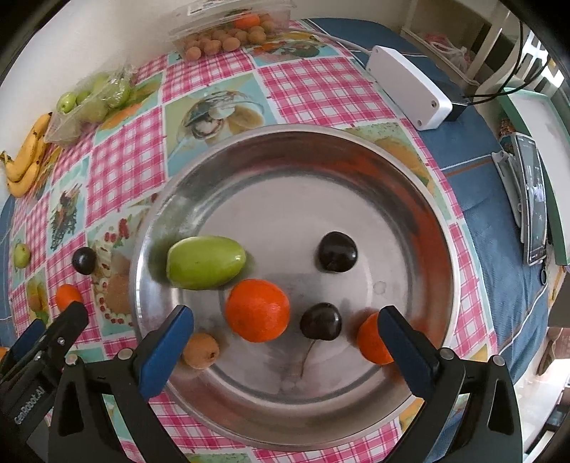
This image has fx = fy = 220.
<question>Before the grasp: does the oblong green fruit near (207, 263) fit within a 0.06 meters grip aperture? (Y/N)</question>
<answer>Y</answer>
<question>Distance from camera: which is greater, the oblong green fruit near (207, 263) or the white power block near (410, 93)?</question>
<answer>white power block</answer>
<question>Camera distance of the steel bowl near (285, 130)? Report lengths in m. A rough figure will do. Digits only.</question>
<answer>0.14</answer>
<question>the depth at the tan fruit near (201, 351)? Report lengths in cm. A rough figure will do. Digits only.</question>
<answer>13</answer>
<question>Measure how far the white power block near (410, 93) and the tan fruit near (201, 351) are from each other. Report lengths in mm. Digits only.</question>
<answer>301</answer>
